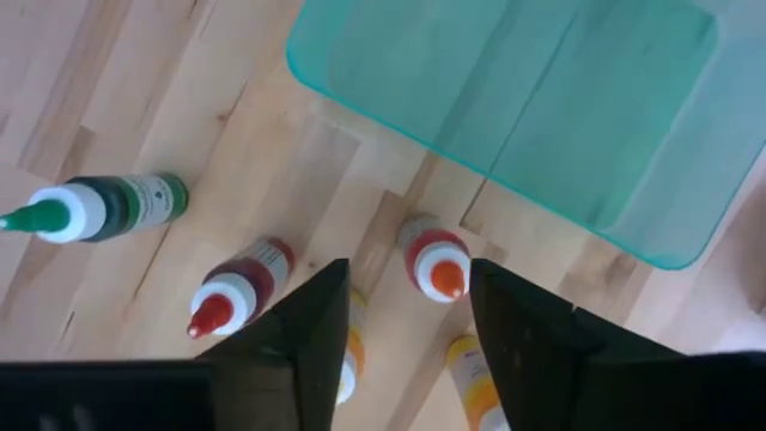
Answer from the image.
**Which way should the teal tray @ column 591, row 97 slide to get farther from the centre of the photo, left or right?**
Right

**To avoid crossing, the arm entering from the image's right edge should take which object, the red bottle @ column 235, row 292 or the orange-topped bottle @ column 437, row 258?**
The orange-topped bottle

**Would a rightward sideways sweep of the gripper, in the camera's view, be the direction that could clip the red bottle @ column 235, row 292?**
No

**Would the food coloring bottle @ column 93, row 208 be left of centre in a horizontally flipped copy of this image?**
No

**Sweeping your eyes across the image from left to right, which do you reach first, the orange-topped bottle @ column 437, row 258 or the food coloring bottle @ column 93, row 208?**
The food coloring bottle

